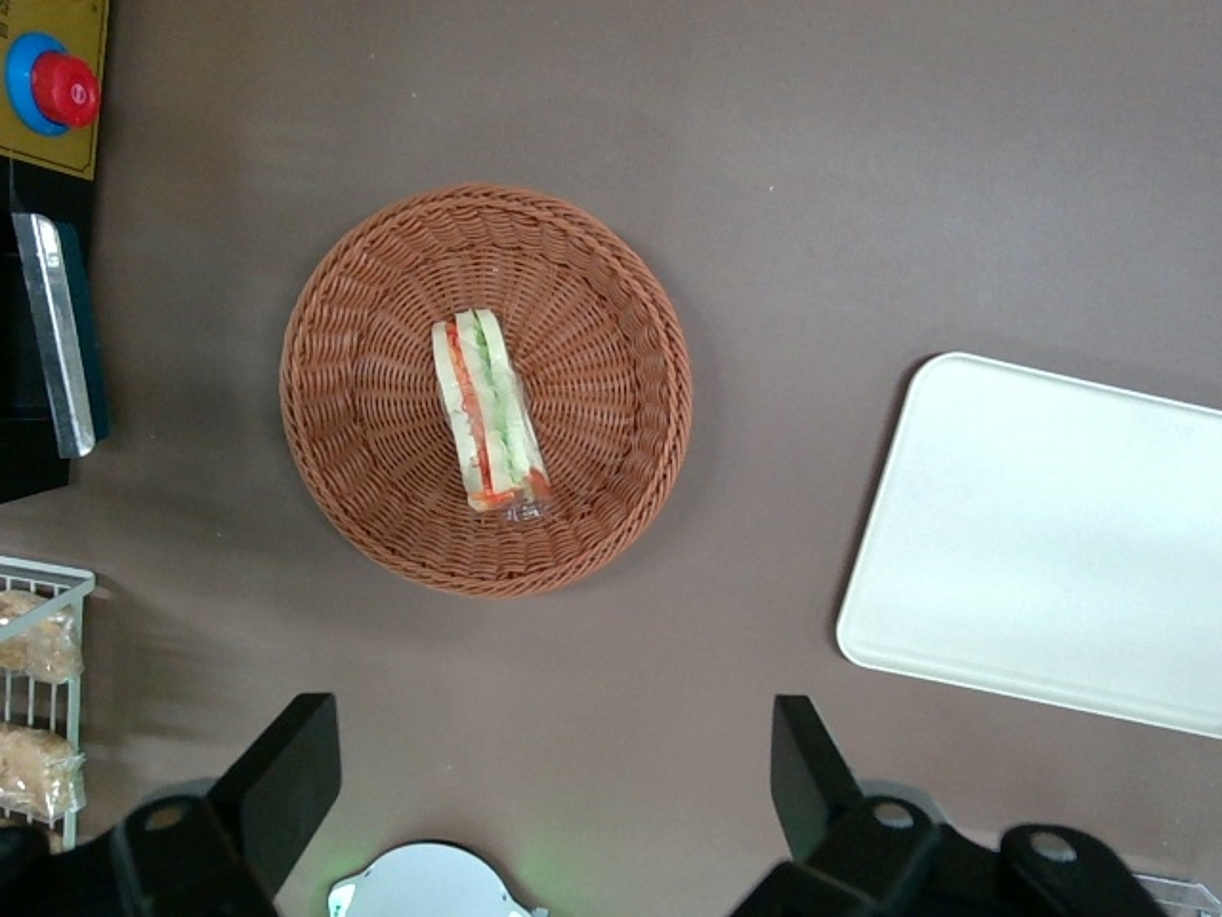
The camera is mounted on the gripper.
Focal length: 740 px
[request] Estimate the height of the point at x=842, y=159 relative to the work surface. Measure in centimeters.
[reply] Its height is 0.0 cm.
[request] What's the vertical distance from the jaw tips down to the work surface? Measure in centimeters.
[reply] The drop is 42.6 cm.
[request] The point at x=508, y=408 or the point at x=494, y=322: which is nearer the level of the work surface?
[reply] The point at x=494, y=322 is lower.
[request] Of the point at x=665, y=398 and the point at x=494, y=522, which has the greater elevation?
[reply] It's the point at x=665, y=398.
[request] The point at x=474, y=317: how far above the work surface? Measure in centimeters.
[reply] Its height is 3.4 cm.
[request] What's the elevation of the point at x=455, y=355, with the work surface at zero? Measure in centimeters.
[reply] It's 5.7 cm up.
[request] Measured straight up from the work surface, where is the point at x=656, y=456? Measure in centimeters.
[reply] Its height is 5.0 cm.
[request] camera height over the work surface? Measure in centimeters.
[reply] The camera is at 57.3 cm.
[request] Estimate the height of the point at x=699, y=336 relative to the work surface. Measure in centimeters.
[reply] It's 0.0 cm up.
